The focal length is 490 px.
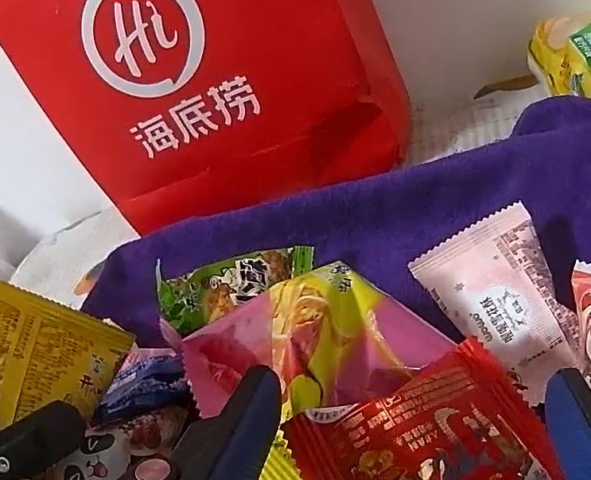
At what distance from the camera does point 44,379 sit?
0.172m

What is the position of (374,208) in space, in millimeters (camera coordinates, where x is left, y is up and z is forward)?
(-41, 16, 255)

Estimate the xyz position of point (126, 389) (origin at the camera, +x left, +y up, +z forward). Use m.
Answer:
(0.081, -0.067, 0.212)

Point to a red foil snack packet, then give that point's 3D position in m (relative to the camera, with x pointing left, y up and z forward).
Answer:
(429, 471), at (-0.029, -0.054, 0.101)

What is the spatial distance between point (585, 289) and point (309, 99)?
0.189m

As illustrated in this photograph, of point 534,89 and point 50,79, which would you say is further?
point 534,89

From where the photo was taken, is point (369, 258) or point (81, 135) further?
point (81, 135)

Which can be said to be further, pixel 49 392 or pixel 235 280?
pixel 235 280

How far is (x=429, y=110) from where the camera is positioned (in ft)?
1.205

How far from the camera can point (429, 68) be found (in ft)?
1.199

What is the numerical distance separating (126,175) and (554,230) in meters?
0.287

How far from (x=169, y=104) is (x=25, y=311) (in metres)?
0.165

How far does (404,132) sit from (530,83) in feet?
0.372

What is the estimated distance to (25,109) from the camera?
464mm

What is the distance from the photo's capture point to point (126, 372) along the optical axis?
0.719 feet

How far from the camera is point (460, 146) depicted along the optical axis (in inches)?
12.32

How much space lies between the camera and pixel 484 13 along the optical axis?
327 millimetres

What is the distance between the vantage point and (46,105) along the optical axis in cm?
31.4
